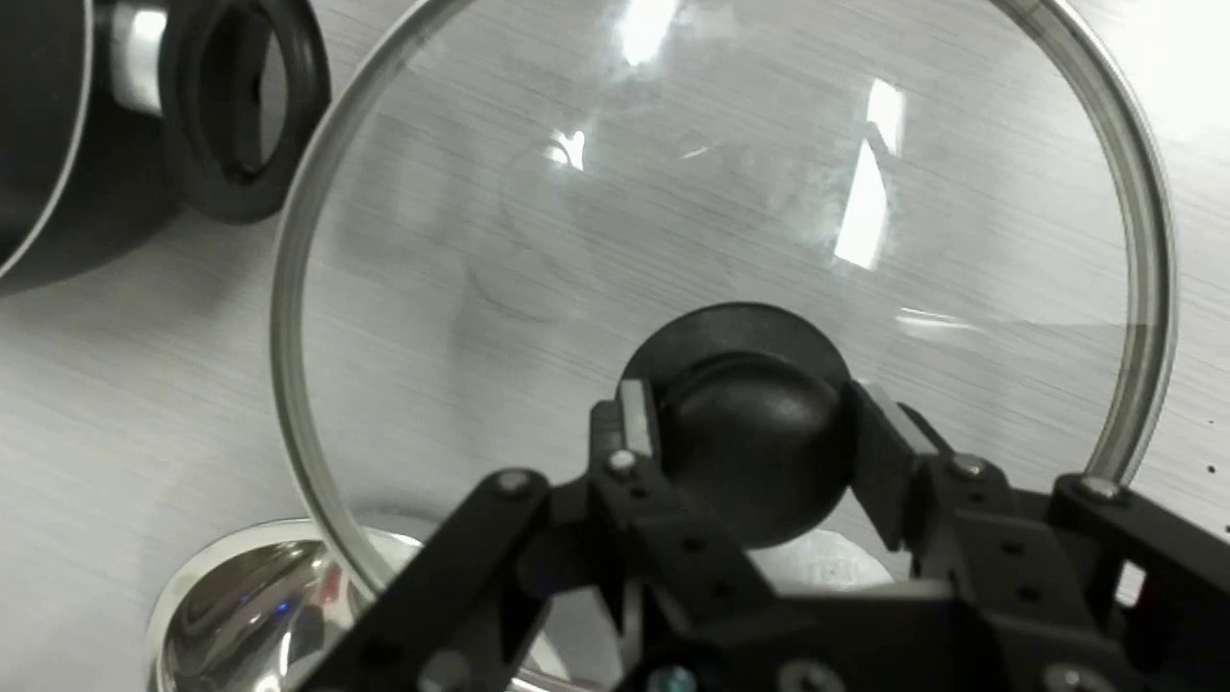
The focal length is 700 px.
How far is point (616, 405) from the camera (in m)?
0.16
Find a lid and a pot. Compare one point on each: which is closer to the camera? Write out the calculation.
Lid: at (596, 166), depth ~ 29.3 cm
Pot: at (130, 73), depth ~ 21.5 cm
Compare the depths: 21.5 < 29.3
Closer: pot
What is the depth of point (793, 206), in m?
0.29
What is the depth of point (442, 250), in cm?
31.3
